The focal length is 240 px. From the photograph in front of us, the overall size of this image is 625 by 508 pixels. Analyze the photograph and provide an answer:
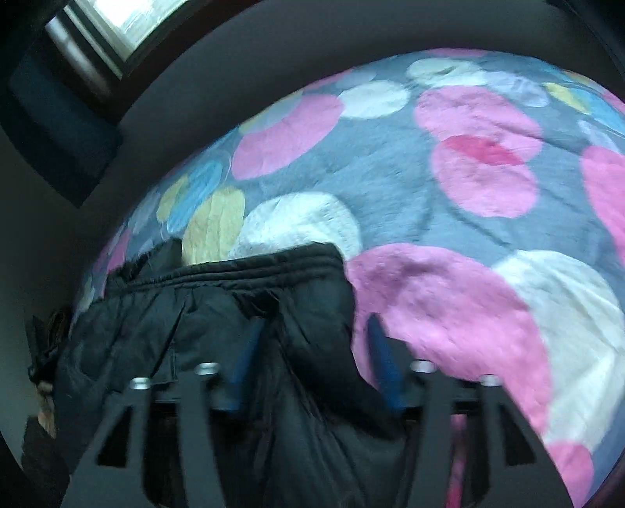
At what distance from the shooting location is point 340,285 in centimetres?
12.0

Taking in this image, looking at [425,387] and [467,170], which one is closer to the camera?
[425,387]

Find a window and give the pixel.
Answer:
(113, 19)

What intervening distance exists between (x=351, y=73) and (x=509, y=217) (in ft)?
1.008

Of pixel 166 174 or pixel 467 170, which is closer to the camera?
pixel 467 170

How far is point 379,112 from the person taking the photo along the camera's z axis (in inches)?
7.75

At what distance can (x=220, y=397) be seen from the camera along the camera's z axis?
64 millimetres

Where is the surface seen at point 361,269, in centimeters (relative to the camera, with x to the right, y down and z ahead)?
(2.4, 0.5, 12.8)

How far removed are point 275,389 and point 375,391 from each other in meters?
0.046

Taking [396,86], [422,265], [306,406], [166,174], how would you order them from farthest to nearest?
[166,174] → [396,86] → [422,265] → [306,406]

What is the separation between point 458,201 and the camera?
12.3 cm

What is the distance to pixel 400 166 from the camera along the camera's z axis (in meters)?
0.155

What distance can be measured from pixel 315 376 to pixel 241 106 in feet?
1.618

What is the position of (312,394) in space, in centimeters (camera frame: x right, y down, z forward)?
(-0.2, 5.8, 9.4)

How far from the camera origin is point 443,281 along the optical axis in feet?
0.355

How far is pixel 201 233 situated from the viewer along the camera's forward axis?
0.734 feet

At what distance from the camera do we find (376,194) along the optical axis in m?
0.151

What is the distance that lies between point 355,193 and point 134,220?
478 mm
